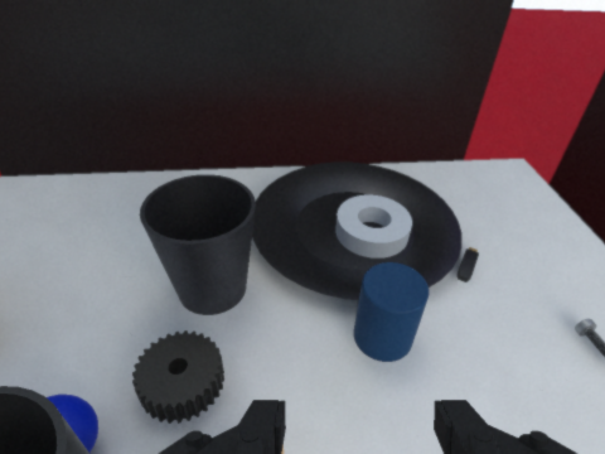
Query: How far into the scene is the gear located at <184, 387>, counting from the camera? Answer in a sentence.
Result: Along the camera's viewing axis, the gear located at <184, 387> is 27.1 cm out.
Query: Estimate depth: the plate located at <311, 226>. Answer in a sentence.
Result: The camera depth at the plate located at <311, 226> is 41.7 cm.
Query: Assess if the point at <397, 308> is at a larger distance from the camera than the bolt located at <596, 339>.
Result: Nope
